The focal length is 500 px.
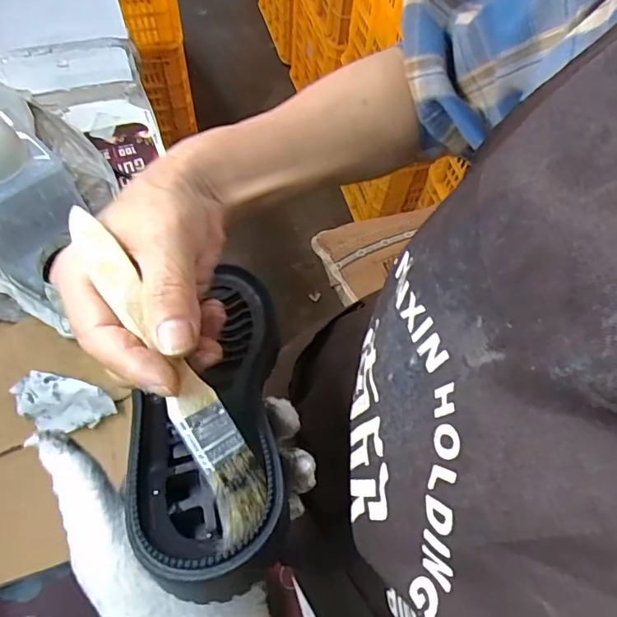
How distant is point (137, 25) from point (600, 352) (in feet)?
5.248

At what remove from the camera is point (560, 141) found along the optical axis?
147mm

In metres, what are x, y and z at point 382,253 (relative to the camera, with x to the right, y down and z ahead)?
(0.121, -0.090, 0.820)

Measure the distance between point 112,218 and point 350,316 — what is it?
19.6 centimetres

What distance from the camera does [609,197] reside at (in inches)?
4.81

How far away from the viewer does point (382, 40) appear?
119.5 centimetres

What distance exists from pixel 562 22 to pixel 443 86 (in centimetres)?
6.9

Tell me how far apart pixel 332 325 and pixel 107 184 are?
15.42 inches

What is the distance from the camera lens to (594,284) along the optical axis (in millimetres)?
115

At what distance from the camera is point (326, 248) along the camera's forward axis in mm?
844

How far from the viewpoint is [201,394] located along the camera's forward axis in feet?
0.692

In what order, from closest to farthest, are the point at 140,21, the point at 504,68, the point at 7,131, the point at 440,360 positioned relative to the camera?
1. the point at 440,360
2. the point at 504,68
3. the point at 7,131
4. the point at 140,21

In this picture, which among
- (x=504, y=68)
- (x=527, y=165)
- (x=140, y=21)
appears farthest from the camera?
(x=140, y=21)

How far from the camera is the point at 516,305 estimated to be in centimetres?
14.2

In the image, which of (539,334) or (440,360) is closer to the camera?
(539,334)

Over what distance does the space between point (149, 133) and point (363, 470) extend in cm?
62.2

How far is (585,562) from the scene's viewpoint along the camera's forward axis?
0.420ft

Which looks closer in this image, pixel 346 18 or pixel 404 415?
pixel 404 415

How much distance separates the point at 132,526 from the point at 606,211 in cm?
19.6

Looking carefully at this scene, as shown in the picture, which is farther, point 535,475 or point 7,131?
point 7,131

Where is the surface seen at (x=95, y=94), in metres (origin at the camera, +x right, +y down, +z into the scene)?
(-0.304, -0.307, 0.713)

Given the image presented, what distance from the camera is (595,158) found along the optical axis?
0.450 feet

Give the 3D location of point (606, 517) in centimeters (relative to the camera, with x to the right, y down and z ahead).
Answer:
(7.3, 5.1, 12.2)
